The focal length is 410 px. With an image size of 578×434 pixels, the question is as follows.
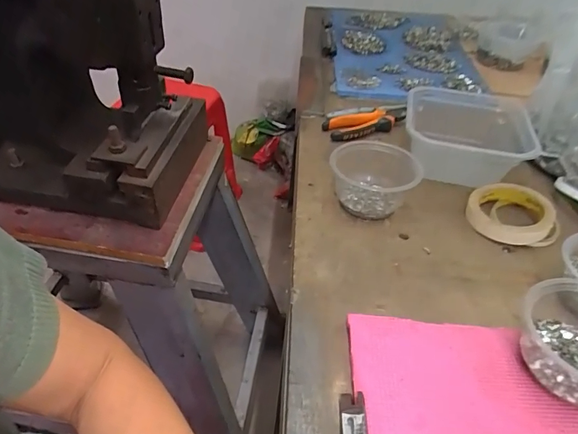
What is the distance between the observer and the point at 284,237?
153.0cm

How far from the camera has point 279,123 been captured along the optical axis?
64.55 inches

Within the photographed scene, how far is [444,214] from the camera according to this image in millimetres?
571

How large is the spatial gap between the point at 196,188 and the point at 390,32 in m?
0.700

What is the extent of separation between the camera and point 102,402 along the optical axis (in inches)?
12.17

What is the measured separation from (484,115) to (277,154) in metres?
1.077

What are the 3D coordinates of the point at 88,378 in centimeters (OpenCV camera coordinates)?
(-15.4, 12.4, 30.9)

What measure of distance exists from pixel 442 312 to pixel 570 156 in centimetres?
33.6

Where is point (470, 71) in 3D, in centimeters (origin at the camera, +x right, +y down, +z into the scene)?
(38.5, -30.8, 89.9)

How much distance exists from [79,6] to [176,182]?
0.907 ft

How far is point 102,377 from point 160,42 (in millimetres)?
407

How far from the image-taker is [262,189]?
1.671 metres

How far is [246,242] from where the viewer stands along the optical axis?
3.032 feet

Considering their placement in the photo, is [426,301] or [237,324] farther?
[237,324]

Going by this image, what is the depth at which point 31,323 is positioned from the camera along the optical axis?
0.863ft

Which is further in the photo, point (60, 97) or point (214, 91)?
point (214, 91)

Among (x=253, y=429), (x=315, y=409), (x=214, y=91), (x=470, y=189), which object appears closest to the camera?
(x=315, y=409)

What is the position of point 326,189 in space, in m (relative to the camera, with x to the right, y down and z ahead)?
(0.053, -0.039, 0.590)

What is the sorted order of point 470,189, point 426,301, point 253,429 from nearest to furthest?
point 426,301 < point 470,189 < point 253,429

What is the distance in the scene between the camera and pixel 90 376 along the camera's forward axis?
0.310 m

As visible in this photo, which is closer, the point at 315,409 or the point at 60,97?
the point at 315,409

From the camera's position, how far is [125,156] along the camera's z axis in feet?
1.696

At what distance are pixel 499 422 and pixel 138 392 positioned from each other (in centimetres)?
30.4
